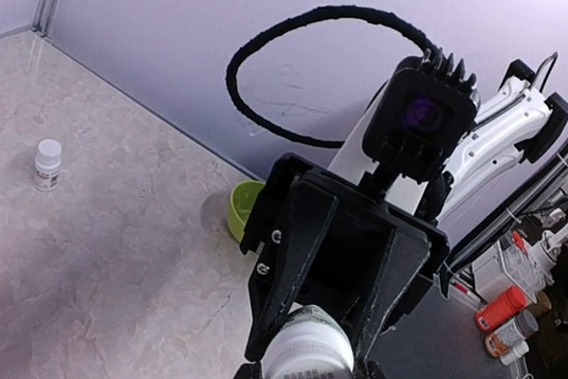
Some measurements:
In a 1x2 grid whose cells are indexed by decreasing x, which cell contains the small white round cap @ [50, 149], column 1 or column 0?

Column 1.

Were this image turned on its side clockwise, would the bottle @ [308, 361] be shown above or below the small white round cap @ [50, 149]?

Below.

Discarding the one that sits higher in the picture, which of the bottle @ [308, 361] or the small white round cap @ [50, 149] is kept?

The bottle.

